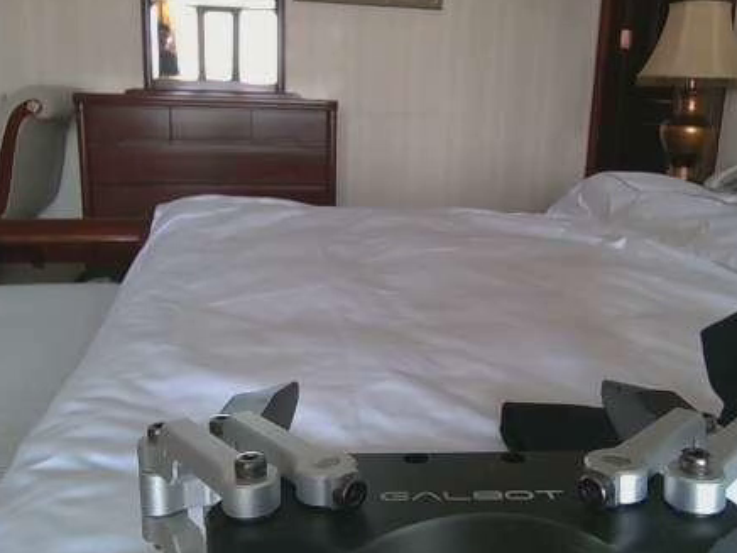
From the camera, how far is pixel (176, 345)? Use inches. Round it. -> approximately 31 inches
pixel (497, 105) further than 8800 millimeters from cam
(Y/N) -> N
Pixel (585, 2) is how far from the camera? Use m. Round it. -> approximately 3.66 meters
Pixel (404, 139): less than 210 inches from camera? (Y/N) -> Y
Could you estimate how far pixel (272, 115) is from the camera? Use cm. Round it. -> approximately 310 centimeters
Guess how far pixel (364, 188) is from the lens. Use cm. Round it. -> approximately 372 centimeters
